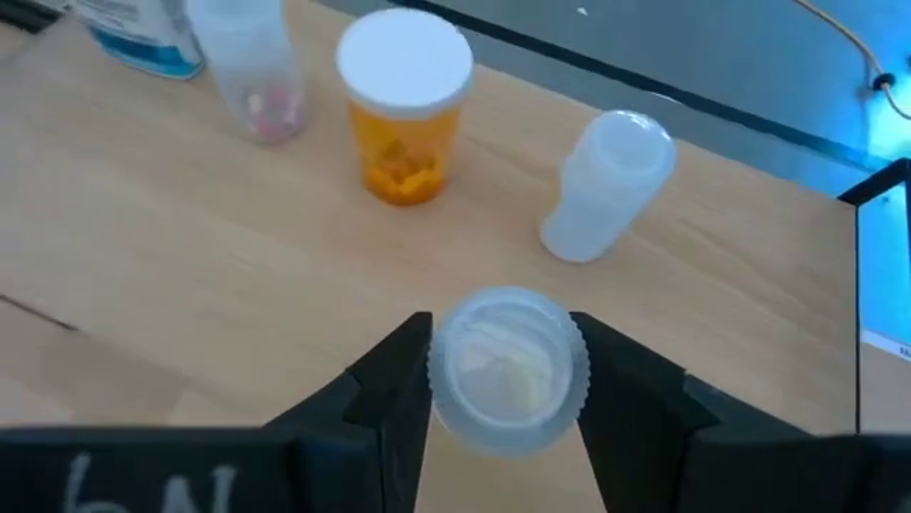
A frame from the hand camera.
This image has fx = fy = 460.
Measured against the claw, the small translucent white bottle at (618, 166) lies right.
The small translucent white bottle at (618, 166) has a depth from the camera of 15 cm.
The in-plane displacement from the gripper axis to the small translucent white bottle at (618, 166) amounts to 4 cm right and 3 cm up.
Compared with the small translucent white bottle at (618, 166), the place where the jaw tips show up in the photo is lower.
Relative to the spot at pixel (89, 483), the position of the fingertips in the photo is higher.
